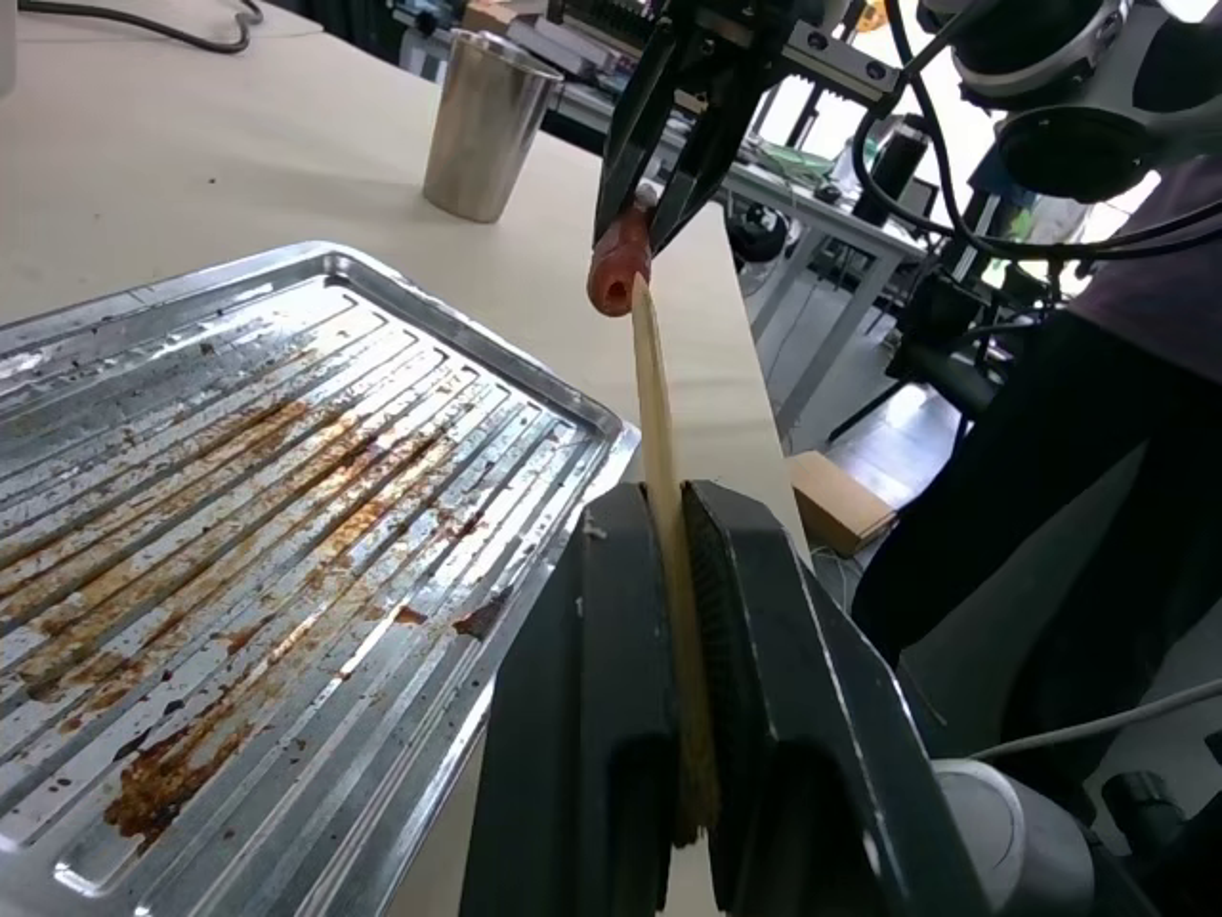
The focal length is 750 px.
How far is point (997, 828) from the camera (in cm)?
34.4
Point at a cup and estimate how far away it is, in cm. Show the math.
Location: (487, 127)
Edges: (440, 210), (513, 44)
Size in the image = √((513 - 440)² + (210 - 44)²) = 181 px
Actual size ≈ 10.4 cm
Depth = focal length · actual size / size in the image = 750 · 10.4 / 181 = 43.1 cm
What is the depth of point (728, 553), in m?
0.073
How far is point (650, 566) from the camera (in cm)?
7.2
